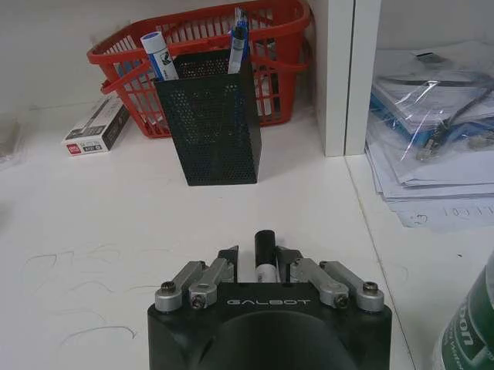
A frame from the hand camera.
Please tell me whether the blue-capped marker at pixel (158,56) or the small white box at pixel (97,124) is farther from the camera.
the small white box

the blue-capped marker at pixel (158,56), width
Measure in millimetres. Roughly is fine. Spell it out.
fifteen millimetres

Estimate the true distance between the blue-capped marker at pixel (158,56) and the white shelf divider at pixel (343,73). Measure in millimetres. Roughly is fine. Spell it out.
one hundred fifty-three millimetres

